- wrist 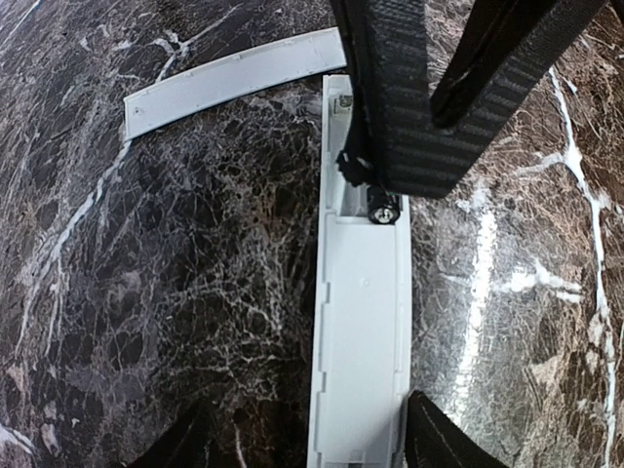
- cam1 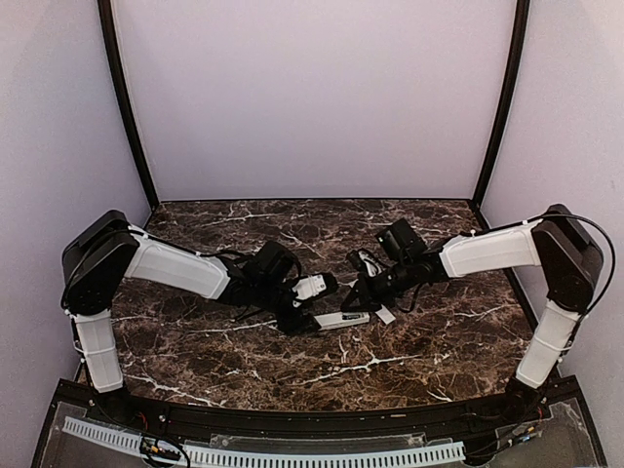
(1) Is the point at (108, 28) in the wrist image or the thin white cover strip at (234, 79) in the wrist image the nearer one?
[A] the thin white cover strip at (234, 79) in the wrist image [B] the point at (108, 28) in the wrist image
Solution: [A]
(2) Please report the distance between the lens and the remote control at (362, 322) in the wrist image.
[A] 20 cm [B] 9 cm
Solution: [B]
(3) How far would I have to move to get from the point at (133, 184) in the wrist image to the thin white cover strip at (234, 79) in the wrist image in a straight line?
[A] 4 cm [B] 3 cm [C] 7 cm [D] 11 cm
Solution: [C]
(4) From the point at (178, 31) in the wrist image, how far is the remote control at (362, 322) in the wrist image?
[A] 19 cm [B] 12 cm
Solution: [A]
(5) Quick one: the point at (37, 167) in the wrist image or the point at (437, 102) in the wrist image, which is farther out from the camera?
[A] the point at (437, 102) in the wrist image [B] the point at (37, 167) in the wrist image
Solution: [B]
